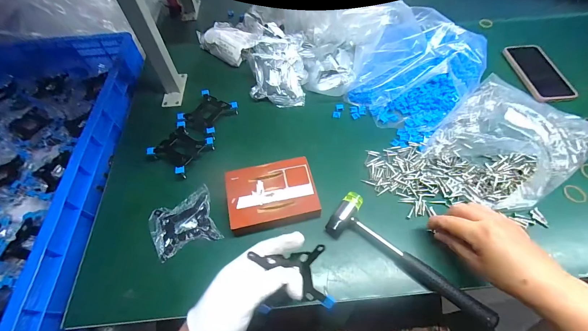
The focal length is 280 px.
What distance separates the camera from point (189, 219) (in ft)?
1.45

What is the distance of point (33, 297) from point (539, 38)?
4.366 ft

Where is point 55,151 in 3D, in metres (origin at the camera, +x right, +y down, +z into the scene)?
(-0.460, -0.026, 0.537)

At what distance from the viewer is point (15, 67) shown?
694 millimetres

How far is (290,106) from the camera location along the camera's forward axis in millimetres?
560

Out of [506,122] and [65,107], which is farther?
[65,107]

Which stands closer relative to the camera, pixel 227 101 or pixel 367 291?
pixel 367 291

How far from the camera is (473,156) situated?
486mm

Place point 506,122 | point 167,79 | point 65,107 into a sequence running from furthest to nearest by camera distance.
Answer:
point 65,107 > point 167,79 > point 506,122

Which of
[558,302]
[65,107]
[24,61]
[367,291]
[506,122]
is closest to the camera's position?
[558,302]

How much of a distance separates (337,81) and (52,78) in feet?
2.16

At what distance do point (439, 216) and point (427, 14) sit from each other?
466 mm

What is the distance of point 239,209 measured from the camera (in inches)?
16.40

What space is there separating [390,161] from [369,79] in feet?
0.63

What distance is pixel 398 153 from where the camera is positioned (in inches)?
19.44

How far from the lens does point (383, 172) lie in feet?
1.56

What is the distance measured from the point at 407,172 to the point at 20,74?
0.91m

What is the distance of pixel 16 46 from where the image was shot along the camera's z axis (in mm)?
682

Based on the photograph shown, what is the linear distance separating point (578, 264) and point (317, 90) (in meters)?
0.50

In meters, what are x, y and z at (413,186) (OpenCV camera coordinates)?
(0.196, 0.035, 0.459)

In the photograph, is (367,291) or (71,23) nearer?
(367,291)

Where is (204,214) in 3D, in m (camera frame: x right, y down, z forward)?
(-0.145, 0.078, 0.448)

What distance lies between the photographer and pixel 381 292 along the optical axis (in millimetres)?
382
